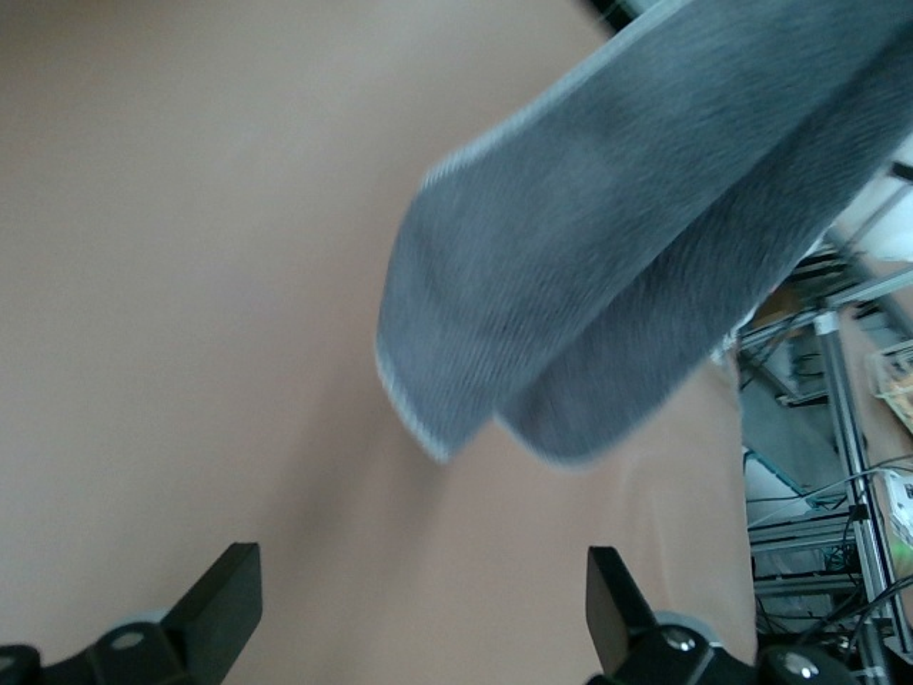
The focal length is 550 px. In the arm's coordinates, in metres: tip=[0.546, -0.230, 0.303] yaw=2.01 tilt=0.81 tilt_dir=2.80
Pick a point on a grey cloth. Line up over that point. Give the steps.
Grey cloth: at (578, 256)
Going straight down, the gripper lands at: (189, 594)
Error right in the picture ≈ 0.060 m
Error up in the picture ≈ 0.121 m
Picture right, in the arm's axes = (cos(yaw), sin(yaw)) = (cos(2.01), sin(2.01)) = (-0.425, 0.905)
Picture up, in the arm's axes = (-sin(yaw), cos(yaw)) = (-0.905, -0.425)
Move = error right × picture right + error up × picture up = 0.060 × (-0.425, 0.905) + 0.121 × (-0.905, -0.425) = (-0.135, 0.003) m
Target = tip + move = (0.546, -0.230) + (-0.135, 0.003) = (0.411, -0.227) m
Distance to move = √((-0.135)² + 0.003²) = 0.135 m
Lined up to begin with (within 0.02 m)? 0.135 ≥ 0.02, so no
